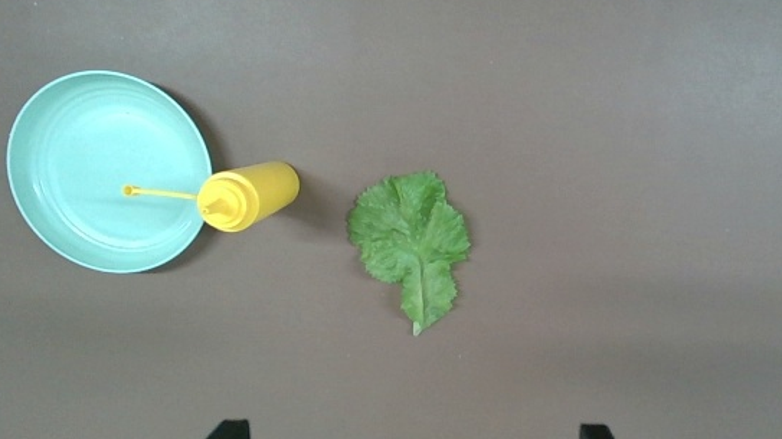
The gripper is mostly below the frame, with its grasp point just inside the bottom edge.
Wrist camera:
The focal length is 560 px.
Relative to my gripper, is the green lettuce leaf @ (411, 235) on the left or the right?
Looks like left.
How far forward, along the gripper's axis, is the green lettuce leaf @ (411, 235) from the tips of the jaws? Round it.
I'd say 41cm.
